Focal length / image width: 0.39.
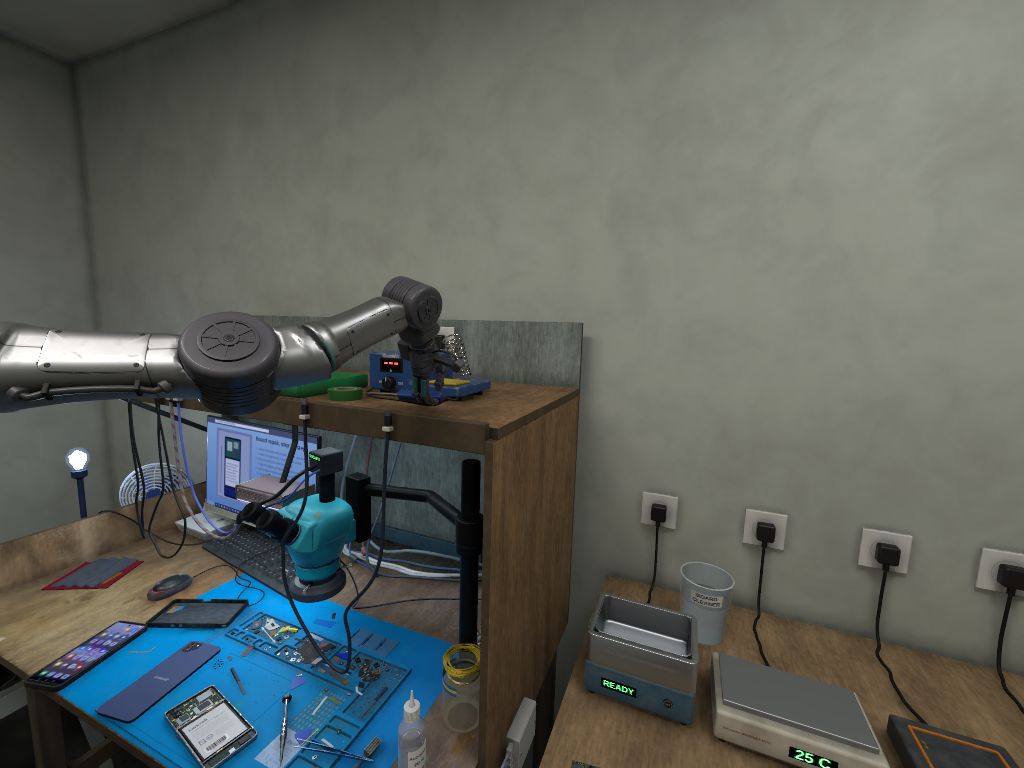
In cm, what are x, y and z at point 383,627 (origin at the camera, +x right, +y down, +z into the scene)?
(-29.1, 55.1, 96.1)

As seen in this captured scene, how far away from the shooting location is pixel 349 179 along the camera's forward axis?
1.324 meters

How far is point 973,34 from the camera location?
0.765 m

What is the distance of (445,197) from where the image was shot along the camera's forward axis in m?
1.204

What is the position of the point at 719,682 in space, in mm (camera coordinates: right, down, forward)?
(352, 506, 719)

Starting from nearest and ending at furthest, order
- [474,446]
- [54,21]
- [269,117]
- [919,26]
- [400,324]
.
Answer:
[400,324]
[474,446]
[919,26]
[269,117]
[54,21]

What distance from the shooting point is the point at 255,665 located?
84.0 cm

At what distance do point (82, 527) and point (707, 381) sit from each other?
170.6cm

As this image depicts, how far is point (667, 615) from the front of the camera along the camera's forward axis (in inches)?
31.58

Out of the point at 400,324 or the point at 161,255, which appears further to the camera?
the point at 161,255

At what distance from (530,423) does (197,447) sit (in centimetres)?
169.9

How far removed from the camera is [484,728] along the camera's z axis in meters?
0.656

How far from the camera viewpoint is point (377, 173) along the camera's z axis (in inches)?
50.49

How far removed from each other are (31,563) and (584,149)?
175.1 cm

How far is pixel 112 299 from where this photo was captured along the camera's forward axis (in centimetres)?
188.4

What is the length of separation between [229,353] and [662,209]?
0.935 meters

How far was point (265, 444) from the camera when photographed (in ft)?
4.094

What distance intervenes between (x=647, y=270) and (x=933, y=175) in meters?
0.535

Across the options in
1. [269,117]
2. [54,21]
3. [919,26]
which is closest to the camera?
[919,26]

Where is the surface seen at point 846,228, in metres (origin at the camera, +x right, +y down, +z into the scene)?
(0.682, -0.317, 0.865)

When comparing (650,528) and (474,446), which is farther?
(650,528)

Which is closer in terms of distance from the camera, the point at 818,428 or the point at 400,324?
the point at 400,324

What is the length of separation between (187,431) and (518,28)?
1896 millimetres
